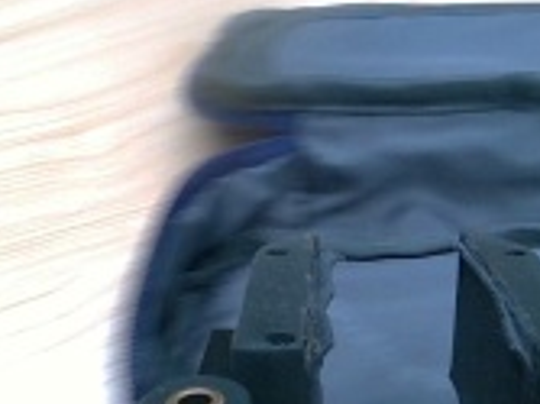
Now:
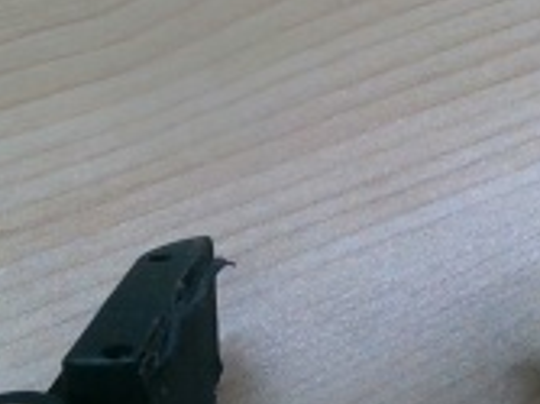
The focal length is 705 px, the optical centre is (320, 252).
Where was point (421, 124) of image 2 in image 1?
hidden
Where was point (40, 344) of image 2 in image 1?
out of view
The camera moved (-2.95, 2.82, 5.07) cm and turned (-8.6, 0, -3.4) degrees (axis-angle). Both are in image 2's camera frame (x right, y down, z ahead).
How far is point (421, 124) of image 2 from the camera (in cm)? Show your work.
Match in image 1: hidden, so can't triangulate
Depth by eye: about 13.6 cm
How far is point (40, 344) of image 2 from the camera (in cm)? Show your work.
Match in image 1: out of view, so can't triangulate
Depth by eye: about 11.3 cm
